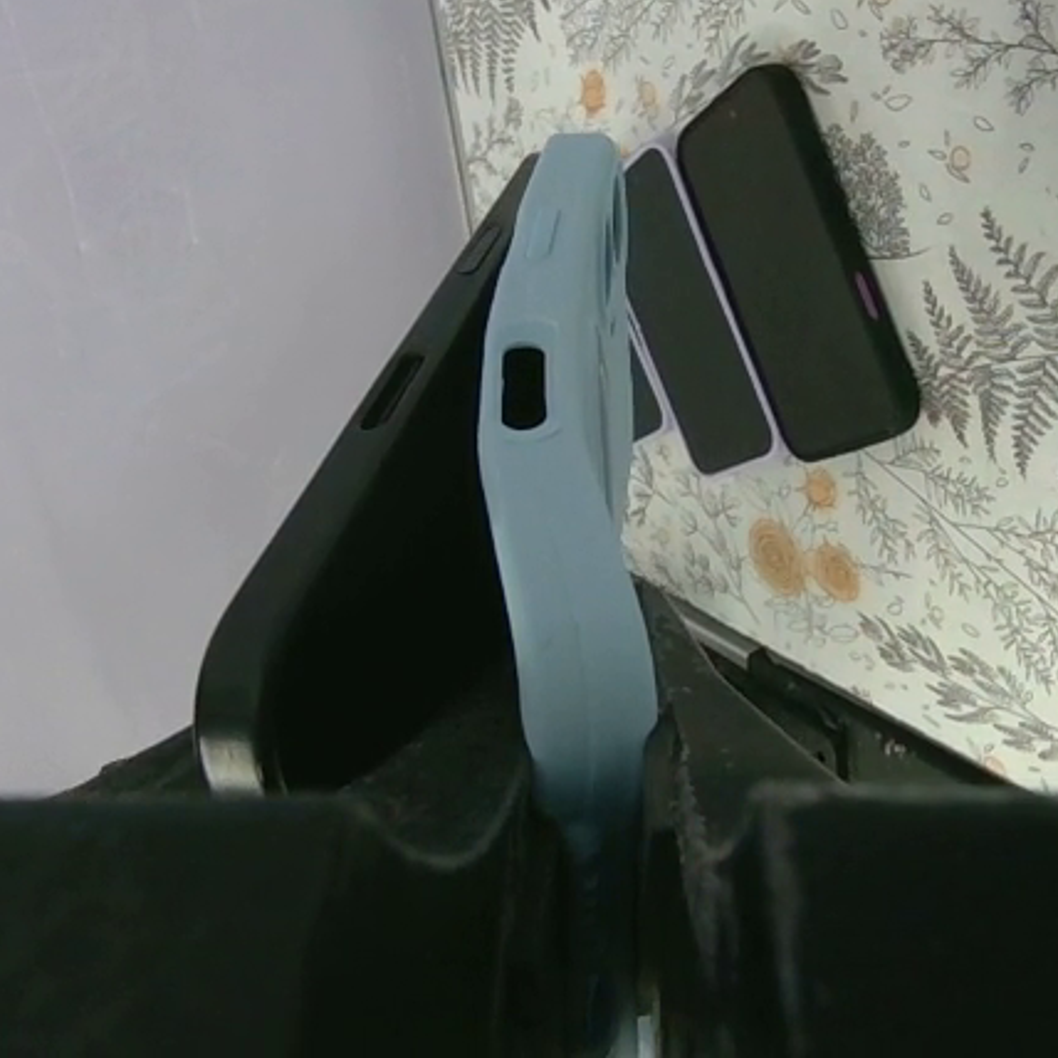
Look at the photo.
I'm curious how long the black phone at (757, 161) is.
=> 5.9 in
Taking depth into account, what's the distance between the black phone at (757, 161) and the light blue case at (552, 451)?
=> 13.0 in
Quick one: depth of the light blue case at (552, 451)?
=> 4.6 in
